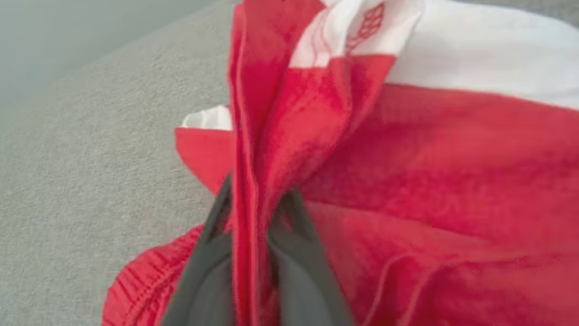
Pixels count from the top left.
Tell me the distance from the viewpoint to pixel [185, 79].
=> around 10.4 in
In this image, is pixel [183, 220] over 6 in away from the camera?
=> yep
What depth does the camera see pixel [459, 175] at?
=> around 5.5 in
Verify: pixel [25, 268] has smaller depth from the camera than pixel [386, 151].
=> nope
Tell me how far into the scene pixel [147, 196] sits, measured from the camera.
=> around 9.1 in
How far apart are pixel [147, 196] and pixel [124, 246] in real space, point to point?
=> around 1.2 in
